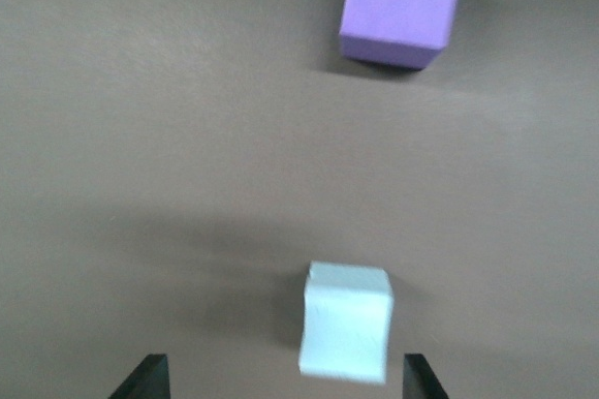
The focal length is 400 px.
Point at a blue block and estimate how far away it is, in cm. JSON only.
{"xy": [346, 320], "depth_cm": 25.9}
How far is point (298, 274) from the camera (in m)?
0.325
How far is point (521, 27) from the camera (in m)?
0.275
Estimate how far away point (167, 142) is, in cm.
31.6
